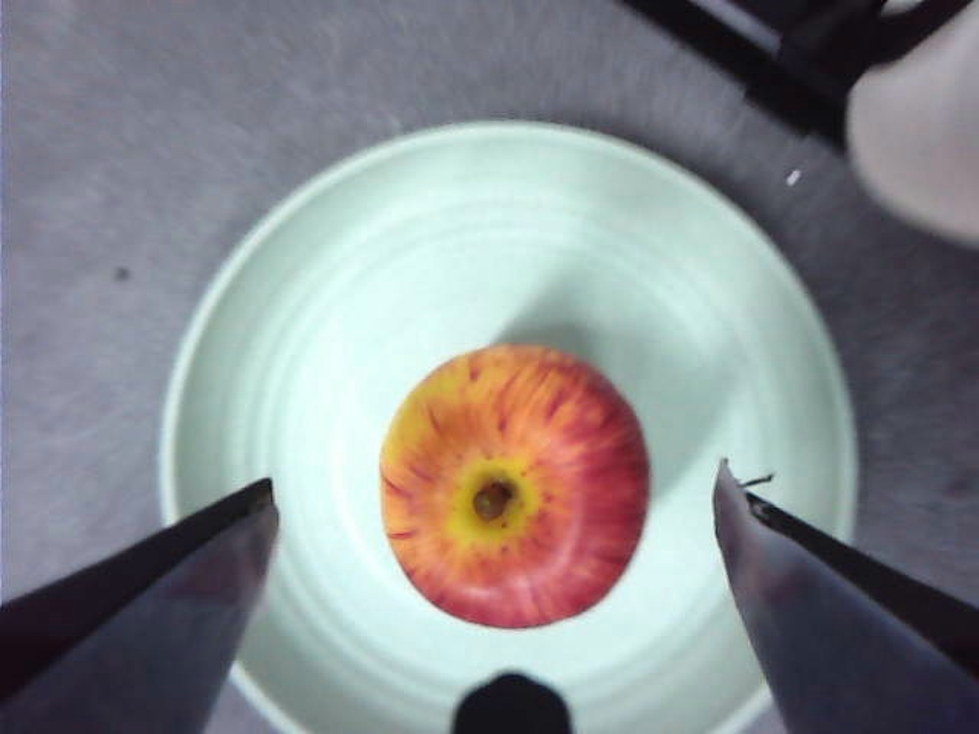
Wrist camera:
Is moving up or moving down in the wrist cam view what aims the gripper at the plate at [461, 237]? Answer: up
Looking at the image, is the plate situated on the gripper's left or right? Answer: left
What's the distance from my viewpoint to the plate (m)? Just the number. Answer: 0.222
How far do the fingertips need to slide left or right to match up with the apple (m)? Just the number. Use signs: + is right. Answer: +0.003
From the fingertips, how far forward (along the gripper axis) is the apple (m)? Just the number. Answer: 0.021
